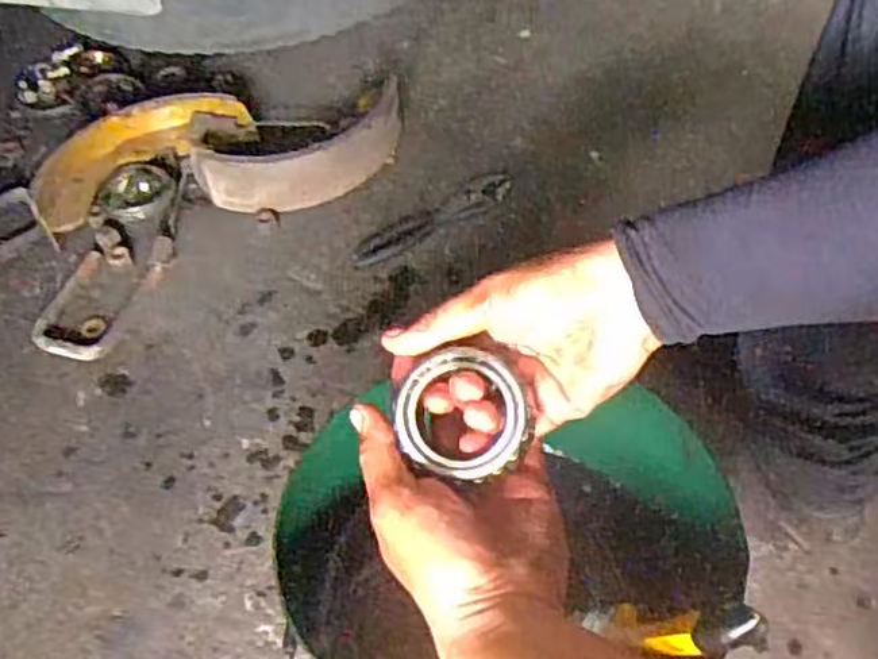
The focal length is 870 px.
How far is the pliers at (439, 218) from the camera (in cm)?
96.7
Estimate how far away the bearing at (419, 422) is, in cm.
48.1
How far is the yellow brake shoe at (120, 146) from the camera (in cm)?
99.1
